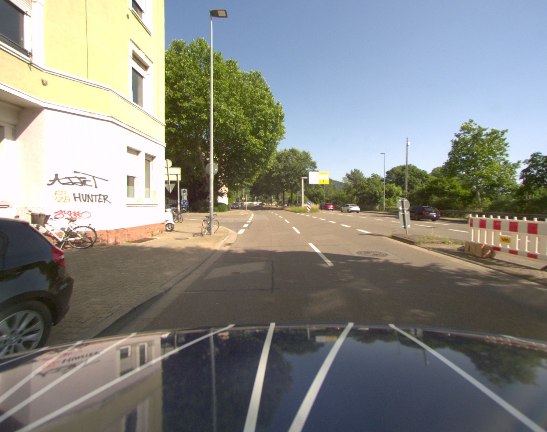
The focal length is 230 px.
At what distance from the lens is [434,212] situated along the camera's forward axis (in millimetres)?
20340

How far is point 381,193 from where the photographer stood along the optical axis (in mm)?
42750

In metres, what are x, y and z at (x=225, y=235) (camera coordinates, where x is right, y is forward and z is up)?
(-2.36, 11.43, -0.96)

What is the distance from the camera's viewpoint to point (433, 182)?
103 ft

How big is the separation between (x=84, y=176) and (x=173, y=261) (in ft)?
12.5

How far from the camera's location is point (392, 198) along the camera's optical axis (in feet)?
133

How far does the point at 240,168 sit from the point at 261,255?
2659cm

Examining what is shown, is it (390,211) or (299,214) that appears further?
(390,211)

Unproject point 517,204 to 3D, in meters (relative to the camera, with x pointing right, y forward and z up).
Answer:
(21.11, 19.99, 1.03)

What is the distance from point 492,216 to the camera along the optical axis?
21.3 meters

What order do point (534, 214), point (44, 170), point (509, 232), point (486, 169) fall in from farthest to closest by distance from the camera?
1. point (486, 169)
2. point (534, 214)
3. point (44, 170)
4. point (509, 232)

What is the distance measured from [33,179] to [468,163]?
3142 centimetres

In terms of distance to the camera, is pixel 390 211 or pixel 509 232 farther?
pixel 390 211

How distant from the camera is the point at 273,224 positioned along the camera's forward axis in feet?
56.8

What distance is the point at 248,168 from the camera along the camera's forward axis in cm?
3264

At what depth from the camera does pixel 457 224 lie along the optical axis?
17.5m

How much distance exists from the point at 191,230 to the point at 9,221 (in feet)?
24.7

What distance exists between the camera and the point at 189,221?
2081 centimetres

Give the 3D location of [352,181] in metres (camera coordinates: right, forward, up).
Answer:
(18.64, 54.48, 8.11)

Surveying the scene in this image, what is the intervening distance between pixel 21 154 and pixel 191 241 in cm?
555

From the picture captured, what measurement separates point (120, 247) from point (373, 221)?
17.4 meters

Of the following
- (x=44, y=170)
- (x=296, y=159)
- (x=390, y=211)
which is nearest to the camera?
(x=44, y=170)

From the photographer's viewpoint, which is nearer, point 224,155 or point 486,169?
point 486,169
